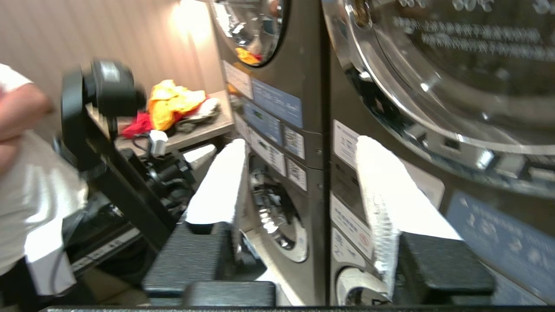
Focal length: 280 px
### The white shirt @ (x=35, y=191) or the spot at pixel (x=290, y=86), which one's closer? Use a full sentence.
Of the white shirt @ (x=35, y=191) and the spot at pixel (x=290, y=86), the one nearer the lens is the spot at pixel (x=290, y=86).

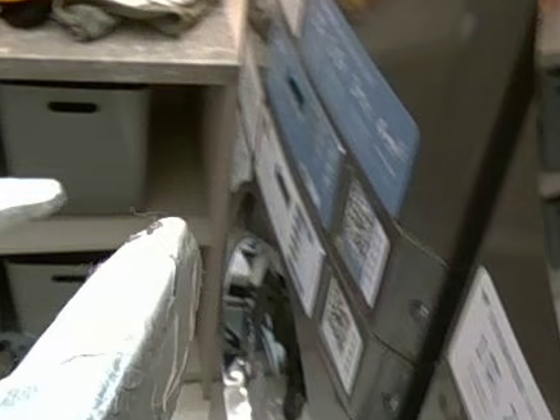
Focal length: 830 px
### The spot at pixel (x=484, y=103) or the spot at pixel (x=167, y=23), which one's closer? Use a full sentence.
Of the spot at pixel (x=484, y=103) and the spot at pixel (x=167, y=23), the one nearer the lens is the spot at pixel (x=484, y=103).

